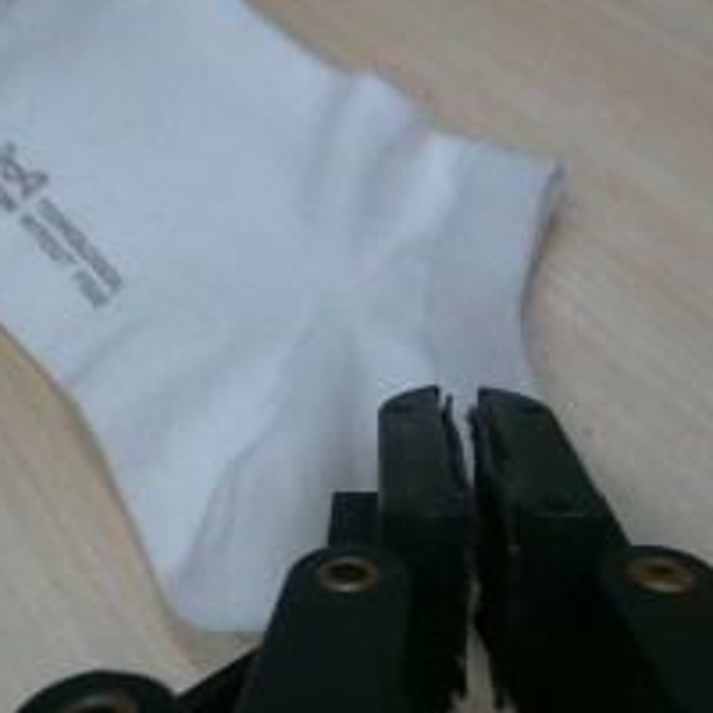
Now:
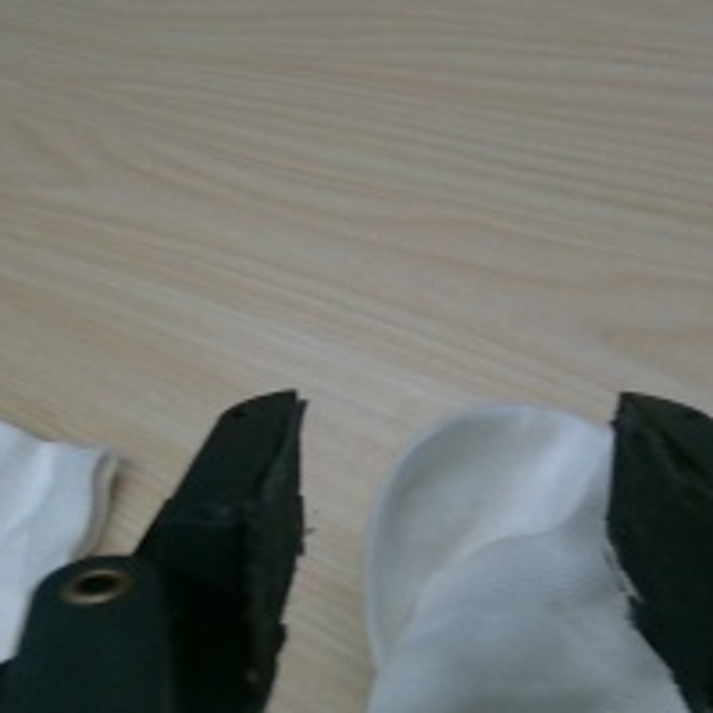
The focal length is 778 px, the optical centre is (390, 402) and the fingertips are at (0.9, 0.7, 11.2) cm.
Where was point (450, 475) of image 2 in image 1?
out of view
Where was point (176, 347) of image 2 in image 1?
[629, 44]
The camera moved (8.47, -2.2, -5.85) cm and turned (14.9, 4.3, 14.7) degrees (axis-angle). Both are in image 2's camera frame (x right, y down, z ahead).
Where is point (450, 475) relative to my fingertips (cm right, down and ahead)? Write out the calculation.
In image 1: out of view, so can't triangulate
Estimated depth ≈ 16.6 cm
Right of the camera = (x - centre x) × depth / focal length = (450 - 390) × 16.6 / 778 = 1.3 cm
Down from the camera = (y - centre y) × depth / focal length = (475 - 402) × 16.6 / 778 = 1.6 cm
Offset = (right, down, depth) - fingertips = (1.3, 1.6, 16.6) - (0.9, 0.7, 11.2) = (0.4, 0.9, 5.4) cm
Would closing now pinch that exact spot? no
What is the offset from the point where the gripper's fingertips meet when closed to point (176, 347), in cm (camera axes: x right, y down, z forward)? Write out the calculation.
In image 1: (629, 44)
Lens distortion: small
With the camera's turn undone = (629, 44) rotated by (-14.9, -4.3, -14.7) degrees = (486, 233)
Shift in x = 486 - 176 = 310 px
Pixels from centre = 486 - 390 = 96 px
Depth = (focal length × move right - pixels from centre × move ahead) / shift = (778 × 8.47 - 96 × (-5.85)) / 310 = (6589.66 - (-561.6)) / 310 = 7151.26 / 310 = 23.1 cm
Right of the camera = (x - centre x) × depth / focal length = (176 - 390) × 23.1 / 778 = -6.4 cm
Down from the camera = (y - centre y) × depth / focal length = (347 - 402) × 23.1 / 778 = -1.6 cm
Offset = (right, down, depth) - fingertips = (-6.4, -1.6, 23.1) - (0.9, 0.7, 11.2) = (-7.3, -2.3, 11.9) cm
Would closing now pinch that exact spot? no
